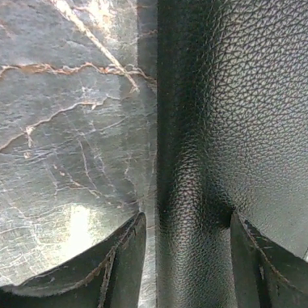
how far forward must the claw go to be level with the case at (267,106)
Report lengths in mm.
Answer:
Roughly 20 millimetres.
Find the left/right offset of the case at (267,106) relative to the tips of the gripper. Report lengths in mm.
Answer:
32 millimetres to the right.
